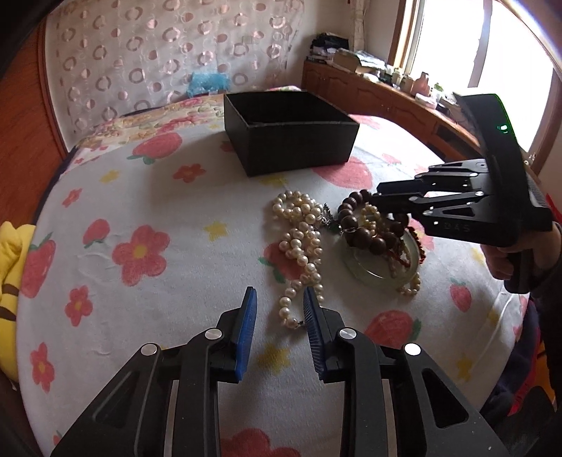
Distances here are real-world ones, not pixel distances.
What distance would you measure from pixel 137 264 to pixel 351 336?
0.155 m

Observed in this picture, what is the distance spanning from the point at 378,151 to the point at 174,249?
11.94 inches

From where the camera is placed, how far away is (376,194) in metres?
0.193

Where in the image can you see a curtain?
(158, 46)

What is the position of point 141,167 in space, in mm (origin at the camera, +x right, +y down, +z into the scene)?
(-169, -86, 213)

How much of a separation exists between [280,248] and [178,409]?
133 millimetres

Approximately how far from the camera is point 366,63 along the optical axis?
1.156 metres

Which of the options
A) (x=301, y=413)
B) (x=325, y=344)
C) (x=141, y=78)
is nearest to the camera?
(x=325, y=344)

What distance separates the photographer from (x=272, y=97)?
10.04 inches

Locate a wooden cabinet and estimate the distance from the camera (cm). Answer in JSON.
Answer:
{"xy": [379, 95], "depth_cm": 116.3}

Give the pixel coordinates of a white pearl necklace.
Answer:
[302,243]

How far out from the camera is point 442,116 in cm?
88.6

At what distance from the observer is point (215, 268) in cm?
14.8

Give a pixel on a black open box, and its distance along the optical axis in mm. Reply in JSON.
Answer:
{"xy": [292, 135], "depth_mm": 188}

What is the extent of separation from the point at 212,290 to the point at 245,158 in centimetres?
13.1

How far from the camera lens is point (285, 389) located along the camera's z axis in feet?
0.341

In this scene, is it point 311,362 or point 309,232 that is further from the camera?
point 309,232

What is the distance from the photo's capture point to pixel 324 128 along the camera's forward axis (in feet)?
0.631

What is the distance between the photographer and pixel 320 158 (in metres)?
0.224

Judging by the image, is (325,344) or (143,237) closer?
(325,344)

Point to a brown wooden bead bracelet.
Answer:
(365, 225)

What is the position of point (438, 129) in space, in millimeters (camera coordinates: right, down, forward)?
(934, -649, 898)

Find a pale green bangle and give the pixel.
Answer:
(383,271)
